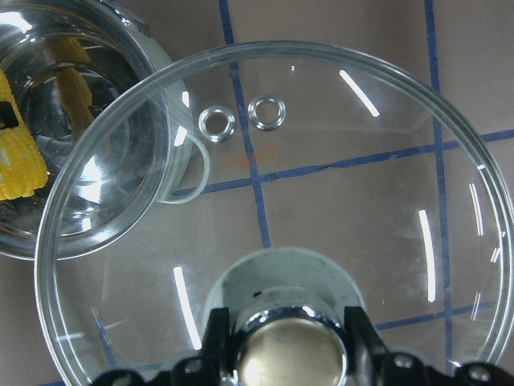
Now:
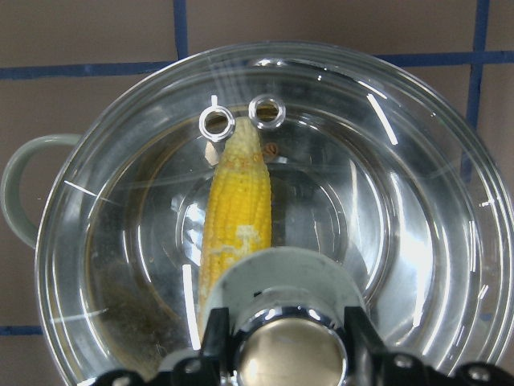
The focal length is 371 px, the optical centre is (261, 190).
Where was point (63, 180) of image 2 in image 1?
out of view
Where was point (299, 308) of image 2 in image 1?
moved
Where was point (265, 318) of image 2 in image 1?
moved
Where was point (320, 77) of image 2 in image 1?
out of view
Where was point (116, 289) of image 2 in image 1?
out of view
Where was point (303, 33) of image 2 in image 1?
out of view
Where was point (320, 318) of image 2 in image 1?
moved
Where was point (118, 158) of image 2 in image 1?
out of view
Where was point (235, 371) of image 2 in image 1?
moved
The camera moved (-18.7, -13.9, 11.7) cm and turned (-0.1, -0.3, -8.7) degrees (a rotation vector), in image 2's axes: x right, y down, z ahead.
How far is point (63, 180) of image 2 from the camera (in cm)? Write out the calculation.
In image 1: out of view, so can't triangulate
Depth by eye ≈ 18.2 cm
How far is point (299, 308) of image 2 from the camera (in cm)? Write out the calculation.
In image 1: it moved, so can't triangulate
Depth by eye ≈ 13.0 cm
